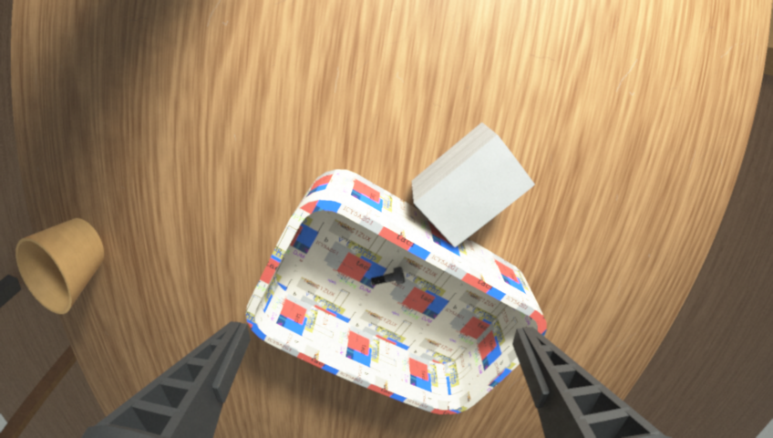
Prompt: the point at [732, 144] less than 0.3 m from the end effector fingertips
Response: Nope.

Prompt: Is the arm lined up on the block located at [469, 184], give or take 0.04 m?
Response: Nope.

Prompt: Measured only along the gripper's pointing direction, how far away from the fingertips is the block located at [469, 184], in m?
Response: 0.153

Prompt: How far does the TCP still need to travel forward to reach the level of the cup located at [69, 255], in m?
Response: 0.156

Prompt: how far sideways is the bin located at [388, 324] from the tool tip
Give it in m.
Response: 0.004 to the right

